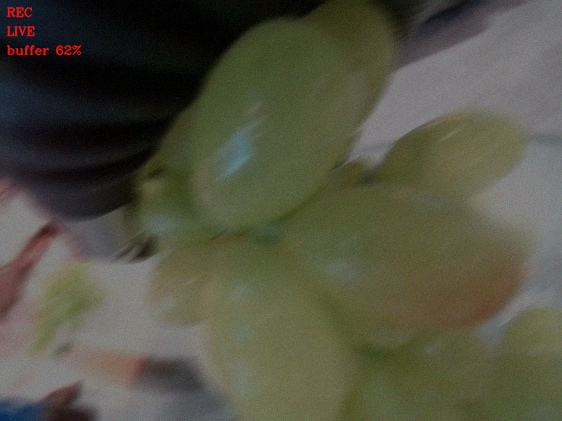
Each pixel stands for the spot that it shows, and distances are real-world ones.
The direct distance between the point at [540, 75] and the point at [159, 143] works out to 104.1 centimetres.
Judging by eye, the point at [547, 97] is 66.9 centimetres from the camera.
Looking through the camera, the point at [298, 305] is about 6.0 centimetres away.
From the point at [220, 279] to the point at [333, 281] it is 2.6 centimetres.
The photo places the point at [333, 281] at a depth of 5.9 centimetres.
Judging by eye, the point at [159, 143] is 7.2 centimetres from the camera.
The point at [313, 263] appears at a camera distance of 6.1 centimetres.
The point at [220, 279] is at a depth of 6.6 centimetres.
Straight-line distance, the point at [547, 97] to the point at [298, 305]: 97.0 centimetres.
